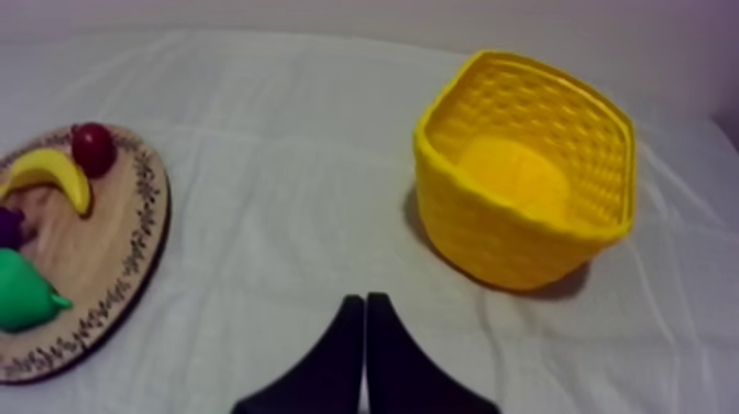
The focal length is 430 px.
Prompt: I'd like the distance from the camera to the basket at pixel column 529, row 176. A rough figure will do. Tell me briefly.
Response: 43cm or so.

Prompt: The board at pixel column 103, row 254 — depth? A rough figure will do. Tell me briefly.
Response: I'd say 31cm.

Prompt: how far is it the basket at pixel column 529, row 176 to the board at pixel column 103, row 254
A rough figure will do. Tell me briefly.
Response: Estimated: 42cm.

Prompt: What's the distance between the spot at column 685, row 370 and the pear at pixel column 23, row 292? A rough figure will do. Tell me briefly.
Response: Around 57cm, point to point.

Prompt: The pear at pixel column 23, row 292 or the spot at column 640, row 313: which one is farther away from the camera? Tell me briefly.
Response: The spot at column 640, row 313 is more distant.

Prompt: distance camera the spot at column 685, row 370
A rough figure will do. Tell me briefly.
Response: The spot at column 685, row 370 sits about 31cm away.

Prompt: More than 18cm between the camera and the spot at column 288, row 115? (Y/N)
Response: Y.

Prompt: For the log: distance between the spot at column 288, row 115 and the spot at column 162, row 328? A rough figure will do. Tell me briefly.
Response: About 26cm apart.

